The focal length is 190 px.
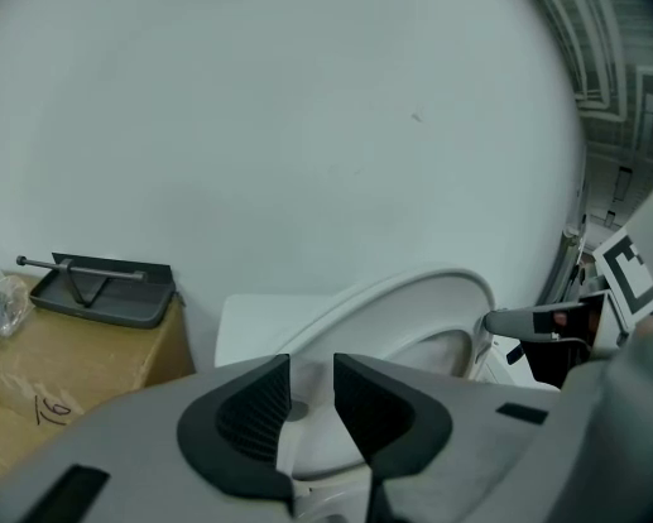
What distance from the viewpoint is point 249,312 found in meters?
0.195

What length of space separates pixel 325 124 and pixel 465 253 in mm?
505

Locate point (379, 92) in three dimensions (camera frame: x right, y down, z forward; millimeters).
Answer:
(97, -294, 267)

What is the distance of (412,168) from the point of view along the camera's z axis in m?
0.342

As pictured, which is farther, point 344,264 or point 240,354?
point 344,264

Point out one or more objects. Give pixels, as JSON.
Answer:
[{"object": "raised white plastic toilet seat", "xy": [395, 305]}]

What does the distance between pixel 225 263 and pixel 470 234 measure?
24.08 inches

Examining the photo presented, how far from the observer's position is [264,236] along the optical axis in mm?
301

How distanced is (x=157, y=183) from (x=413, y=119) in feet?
1.500

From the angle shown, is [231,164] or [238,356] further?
[231,164]

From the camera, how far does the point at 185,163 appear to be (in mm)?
218

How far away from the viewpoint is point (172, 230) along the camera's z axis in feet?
0.805

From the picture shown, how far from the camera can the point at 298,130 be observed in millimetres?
255

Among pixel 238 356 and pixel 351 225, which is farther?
pixel 351 225

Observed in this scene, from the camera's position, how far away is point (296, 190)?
0.948 ft

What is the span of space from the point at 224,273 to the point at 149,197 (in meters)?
0.173

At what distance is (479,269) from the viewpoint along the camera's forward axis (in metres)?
0.555

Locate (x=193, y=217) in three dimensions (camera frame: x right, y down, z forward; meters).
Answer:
(-0.203, -0.068, 0.252)
